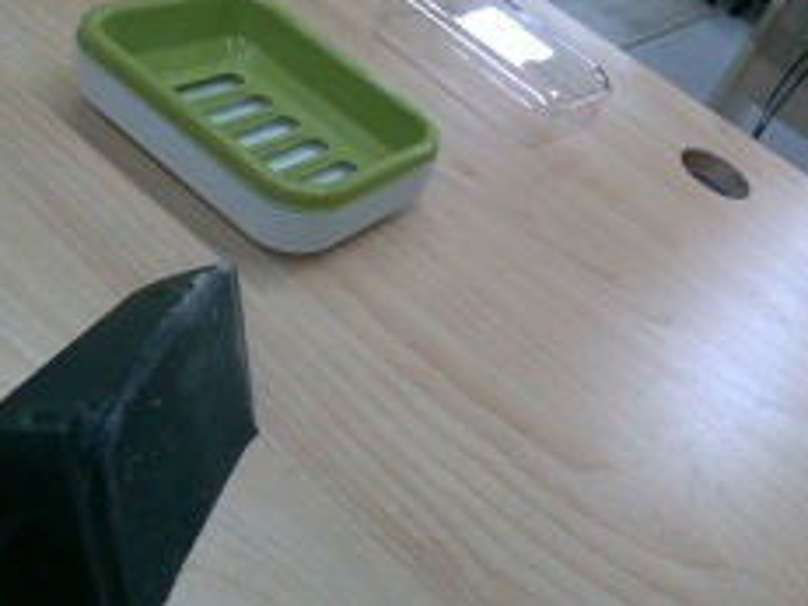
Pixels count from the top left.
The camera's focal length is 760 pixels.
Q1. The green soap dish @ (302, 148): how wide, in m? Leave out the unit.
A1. 0.133

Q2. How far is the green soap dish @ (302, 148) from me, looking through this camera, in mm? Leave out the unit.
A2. 319

